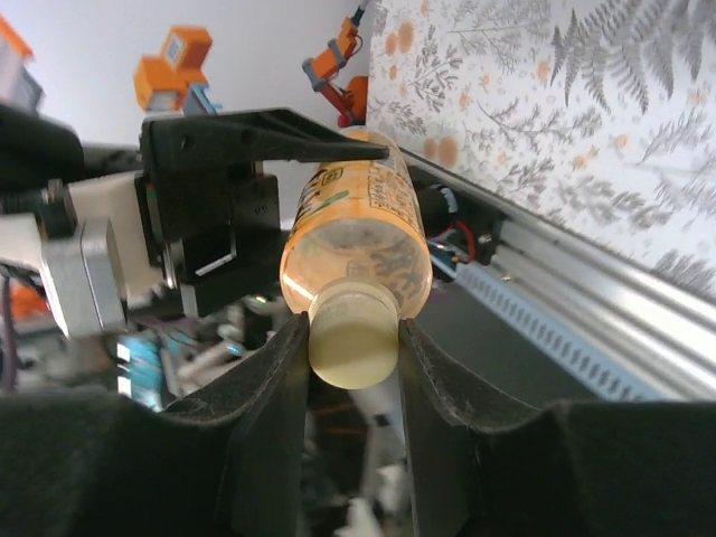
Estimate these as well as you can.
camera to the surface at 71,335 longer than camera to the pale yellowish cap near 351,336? yep
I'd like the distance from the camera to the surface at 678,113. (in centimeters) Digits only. 31.6
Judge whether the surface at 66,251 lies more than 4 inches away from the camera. yep
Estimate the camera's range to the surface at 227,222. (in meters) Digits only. 0.260
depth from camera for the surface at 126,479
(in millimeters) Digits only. 33
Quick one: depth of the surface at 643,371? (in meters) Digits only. 0.372
